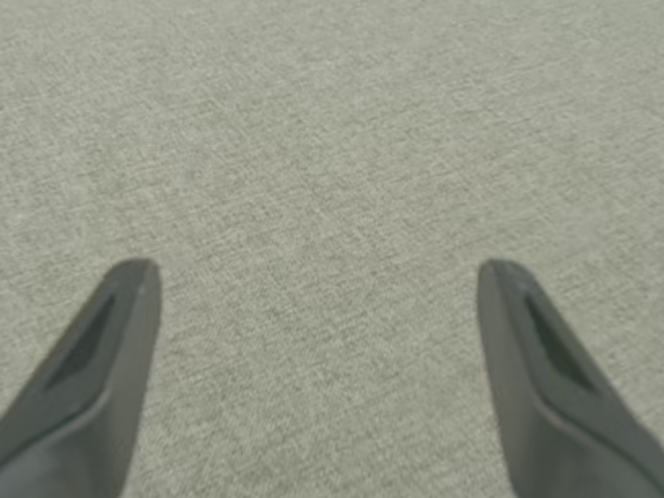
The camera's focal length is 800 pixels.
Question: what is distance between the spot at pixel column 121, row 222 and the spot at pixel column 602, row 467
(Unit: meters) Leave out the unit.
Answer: 0.144

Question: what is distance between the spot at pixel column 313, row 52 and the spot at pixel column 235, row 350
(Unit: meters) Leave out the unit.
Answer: 0.137

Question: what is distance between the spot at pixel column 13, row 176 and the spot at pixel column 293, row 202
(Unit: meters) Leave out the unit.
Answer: 0.075

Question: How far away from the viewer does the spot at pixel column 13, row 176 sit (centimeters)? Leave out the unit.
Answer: 20.8

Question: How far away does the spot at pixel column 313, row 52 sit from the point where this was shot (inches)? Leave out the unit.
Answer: 10.8

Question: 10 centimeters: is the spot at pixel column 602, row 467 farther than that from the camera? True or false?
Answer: false

